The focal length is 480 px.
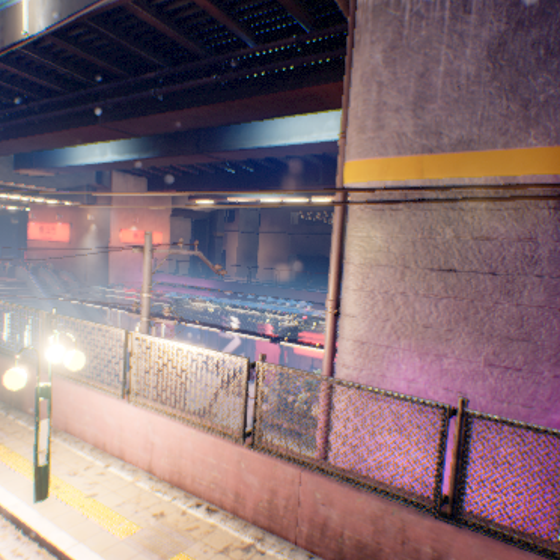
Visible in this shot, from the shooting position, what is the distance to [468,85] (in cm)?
643

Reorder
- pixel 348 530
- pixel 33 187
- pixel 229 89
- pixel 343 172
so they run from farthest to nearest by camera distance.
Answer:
pixel 33 187 → pixel 229 89 → pixel 343 172 → pixel 348 530

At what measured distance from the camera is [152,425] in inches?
292

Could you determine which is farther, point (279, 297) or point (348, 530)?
point (279, 297)

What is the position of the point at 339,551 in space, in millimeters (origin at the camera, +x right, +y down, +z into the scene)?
(677, 3217, 5713)

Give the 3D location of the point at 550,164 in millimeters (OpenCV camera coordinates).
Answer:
(3106, -1332, 5978)

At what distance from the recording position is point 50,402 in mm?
6446

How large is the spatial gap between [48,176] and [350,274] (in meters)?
31.2

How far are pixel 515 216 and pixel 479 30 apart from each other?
2.37m

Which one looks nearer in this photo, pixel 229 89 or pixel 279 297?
pixel 229 89

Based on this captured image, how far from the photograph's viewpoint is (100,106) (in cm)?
1643

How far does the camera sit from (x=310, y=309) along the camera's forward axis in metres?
24.2

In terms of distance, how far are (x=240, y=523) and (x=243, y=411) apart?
1503 millimetres

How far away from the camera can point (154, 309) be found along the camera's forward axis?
71.6 ft

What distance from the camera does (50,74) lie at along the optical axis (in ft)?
54.9

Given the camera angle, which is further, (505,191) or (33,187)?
(33,187)

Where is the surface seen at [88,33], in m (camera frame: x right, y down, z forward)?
(-5.64, -7.16, 13.71)

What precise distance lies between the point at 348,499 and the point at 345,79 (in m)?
6.12

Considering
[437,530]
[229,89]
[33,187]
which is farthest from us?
[33,187]

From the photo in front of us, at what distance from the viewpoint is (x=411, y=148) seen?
6.83m

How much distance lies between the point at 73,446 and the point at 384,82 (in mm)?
7834

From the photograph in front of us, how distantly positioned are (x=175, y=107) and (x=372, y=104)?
955 cm

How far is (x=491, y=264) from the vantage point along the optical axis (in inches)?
251
